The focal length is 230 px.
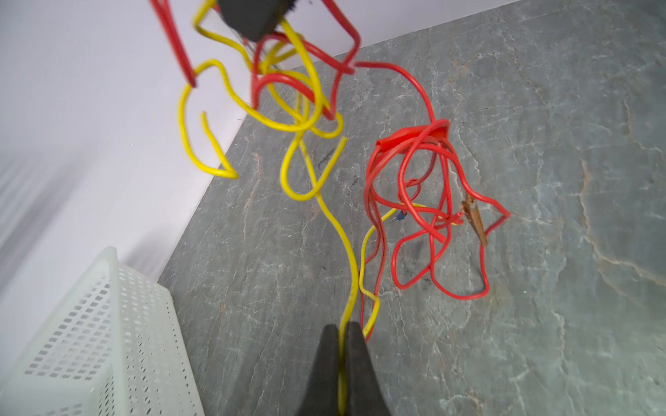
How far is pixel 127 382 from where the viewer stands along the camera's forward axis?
0.663ft

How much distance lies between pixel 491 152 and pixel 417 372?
0.202m

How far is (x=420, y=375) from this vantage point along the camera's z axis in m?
0.187

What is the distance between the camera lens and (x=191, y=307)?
0.357m

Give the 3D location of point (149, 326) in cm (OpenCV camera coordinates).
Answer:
(-23.2, 14.0, 28.7)

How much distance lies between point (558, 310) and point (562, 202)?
79mm

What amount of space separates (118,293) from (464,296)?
0.368m

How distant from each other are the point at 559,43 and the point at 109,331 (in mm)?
706

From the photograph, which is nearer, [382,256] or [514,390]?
[514,390]

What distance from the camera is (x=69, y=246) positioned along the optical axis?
374mm

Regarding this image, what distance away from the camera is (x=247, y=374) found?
10.31 inches

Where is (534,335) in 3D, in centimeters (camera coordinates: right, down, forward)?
(13.9, 8.6, 16.5)

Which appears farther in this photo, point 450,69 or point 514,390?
point 450,69

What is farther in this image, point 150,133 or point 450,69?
point 150,133

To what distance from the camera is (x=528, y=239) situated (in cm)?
18.9

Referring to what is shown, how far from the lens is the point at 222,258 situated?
369mm

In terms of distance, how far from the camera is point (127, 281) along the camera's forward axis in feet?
1.038

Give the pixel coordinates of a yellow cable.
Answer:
(354, 267)
